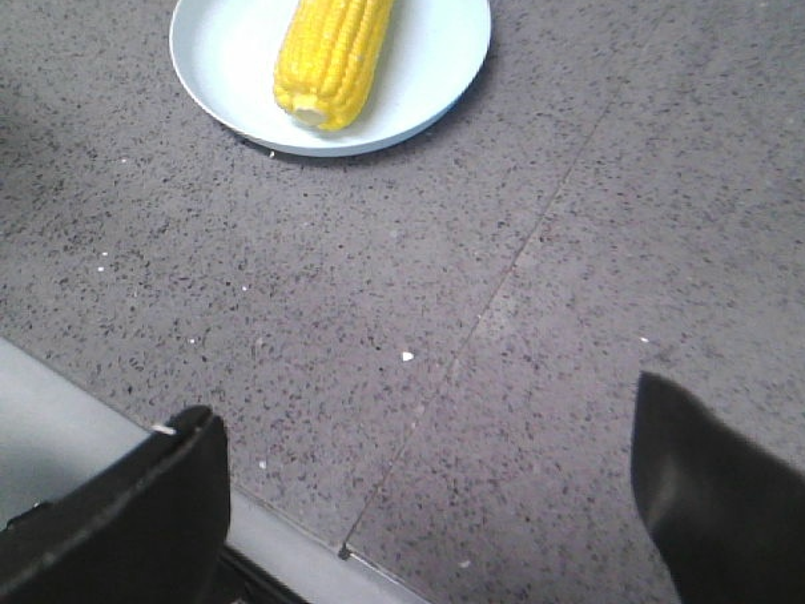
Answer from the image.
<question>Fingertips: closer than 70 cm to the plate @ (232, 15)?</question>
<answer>yes</answer>
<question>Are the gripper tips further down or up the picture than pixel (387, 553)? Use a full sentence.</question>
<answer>In the picture, the gripper tips appear further up.</answer>
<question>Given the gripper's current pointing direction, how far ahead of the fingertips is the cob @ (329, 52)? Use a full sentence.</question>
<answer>The approach-axis offset between the TCP and the cob @ (329, 52) is 25.6 cm.</answer>
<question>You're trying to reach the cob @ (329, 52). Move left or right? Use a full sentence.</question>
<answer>To grasp the cob @ (329, 52), the jaws have to slide left.</answer>
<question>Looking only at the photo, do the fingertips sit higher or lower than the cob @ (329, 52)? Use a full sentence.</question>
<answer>In the photo, the fingertips appear lower than the cob @ (329, 52).</answer>
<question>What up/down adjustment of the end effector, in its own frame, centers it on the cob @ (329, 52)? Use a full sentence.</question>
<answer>For the arm to point straight at the cob @ (329, 52), its up/down shift in the gripper frame is 5.7 cm up.</answer>
